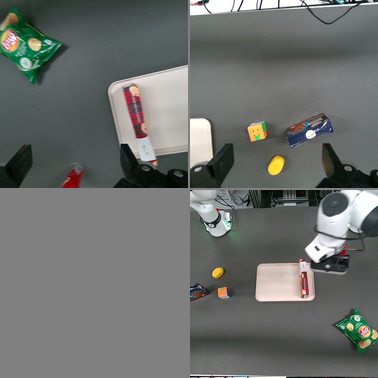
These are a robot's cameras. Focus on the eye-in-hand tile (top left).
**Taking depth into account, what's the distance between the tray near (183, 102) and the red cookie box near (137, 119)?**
about 17.8 cm

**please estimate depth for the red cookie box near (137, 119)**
about 41.7 cm

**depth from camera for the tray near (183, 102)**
about 48.6 cm

